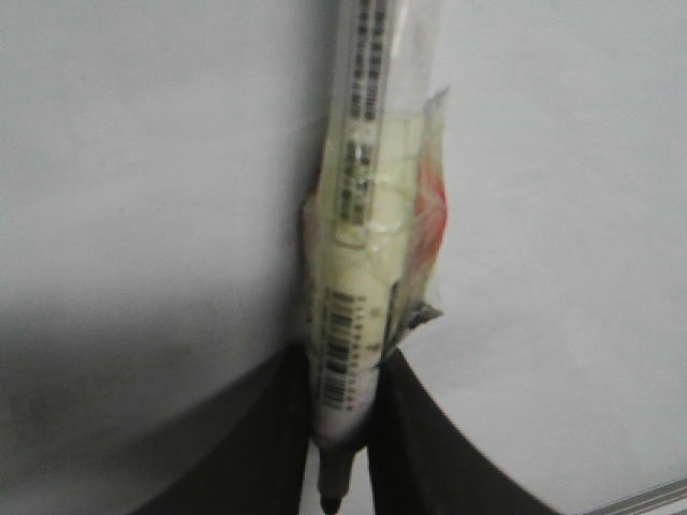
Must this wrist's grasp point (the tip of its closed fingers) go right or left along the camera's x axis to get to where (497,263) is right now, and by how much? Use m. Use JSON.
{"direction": "right", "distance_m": 0.037}

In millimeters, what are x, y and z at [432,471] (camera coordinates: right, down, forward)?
(12, 31, 71)

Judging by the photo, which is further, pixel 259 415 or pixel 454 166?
pixel 454 166

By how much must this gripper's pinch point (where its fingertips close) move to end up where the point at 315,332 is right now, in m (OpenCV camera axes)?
(-0.005, -0.015, -0.018)

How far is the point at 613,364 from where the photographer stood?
0.498ft

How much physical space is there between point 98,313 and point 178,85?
0.047 metres

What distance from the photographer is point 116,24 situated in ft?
0.287

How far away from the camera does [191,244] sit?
104mm

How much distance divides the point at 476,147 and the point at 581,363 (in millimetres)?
75

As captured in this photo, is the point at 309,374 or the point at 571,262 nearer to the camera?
the point at 309,374

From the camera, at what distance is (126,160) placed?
96 millimetres

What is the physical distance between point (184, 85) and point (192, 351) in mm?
55

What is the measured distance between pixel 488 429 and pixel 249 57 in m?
0.118

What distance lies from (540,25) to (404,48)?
0.042 meters

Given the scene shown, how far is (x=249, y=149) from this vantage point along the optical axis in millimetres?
100

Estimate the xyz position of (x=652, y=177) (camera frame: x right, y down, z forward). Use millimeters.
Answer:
(74, -14, 128)

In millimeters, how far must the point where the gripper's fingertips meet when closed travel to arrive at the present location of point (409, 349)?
22

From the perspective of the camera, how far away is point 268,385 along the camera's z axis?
0.094 meters

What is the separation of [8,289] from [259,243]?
0.153 ft

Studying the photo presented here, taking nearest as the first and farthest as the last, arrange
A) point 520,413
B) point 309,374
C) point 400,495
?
point 400,495 < point 309,374 < point 520,413

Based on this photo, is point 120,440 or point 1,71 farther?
point 120,440

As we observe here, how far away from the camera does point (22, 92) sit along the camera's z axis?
0.088 meters

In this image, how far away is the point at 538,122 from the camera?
114mm

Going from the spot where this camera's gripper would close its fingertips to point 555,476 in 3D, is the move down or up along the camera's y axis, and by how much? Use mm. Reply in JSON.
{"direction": "down", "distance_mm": 42}

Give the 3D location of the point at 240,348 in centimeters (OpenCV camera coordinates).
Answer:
(-2.2, 2.4, 11.5)

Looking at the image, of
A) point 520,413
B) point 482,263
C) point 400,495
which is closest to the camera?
point 400,495

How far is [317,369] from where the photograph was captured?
3.90 inches
